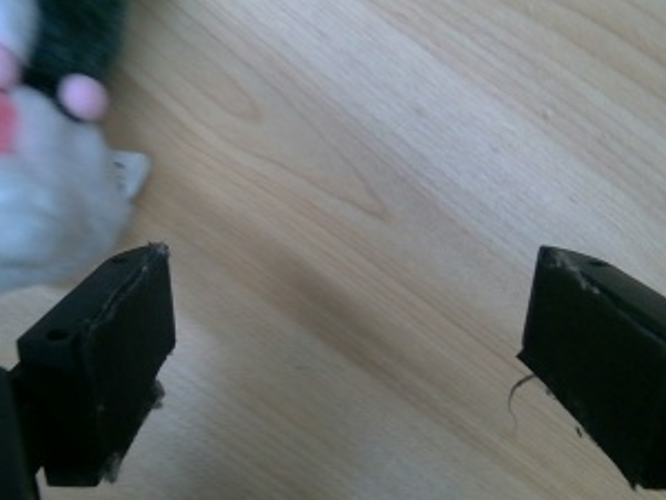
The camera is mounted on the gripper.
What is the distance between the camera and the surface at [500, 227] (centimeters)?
15.3 centimeters.
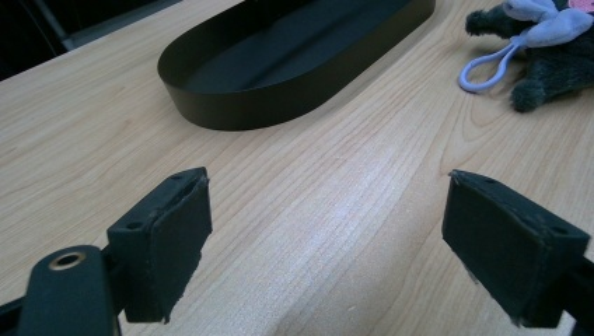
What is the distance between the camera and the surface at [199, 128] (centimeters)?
22.1 centimeters.
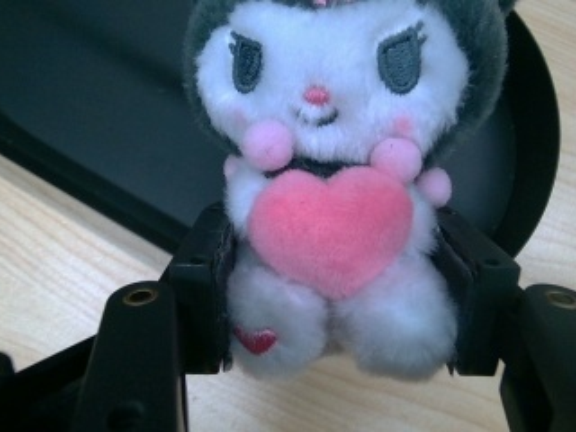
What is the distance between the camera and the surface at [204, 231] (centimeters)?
8.5 centimeters.
